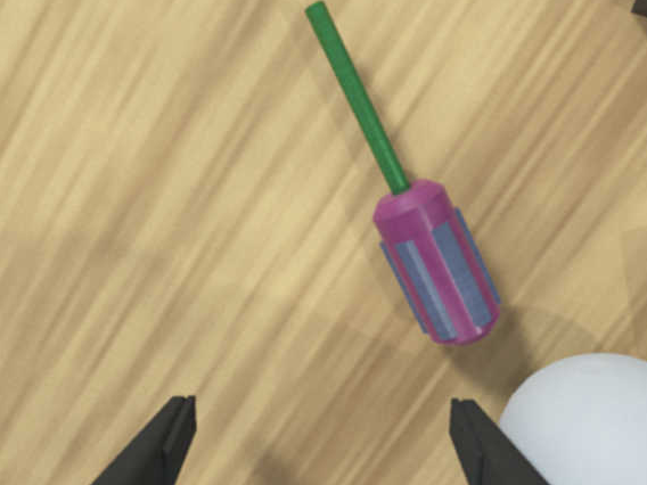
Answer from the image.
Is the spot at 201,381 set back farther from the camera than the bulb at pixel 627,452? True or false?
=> True
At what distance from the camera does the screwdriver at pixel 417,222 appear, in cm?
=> 14.2 centimetres, roughly.
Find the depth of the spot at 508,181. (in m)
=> Depth: 0.161 metres.
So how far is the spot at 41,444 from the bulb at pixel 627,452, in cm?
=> They're about 15.7 centimetres apart.
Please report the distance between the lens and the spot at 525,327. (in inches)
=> I'd estimate 6.7 inches.
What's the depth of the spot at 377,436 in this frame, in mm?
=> It's about 176 millimetres away.
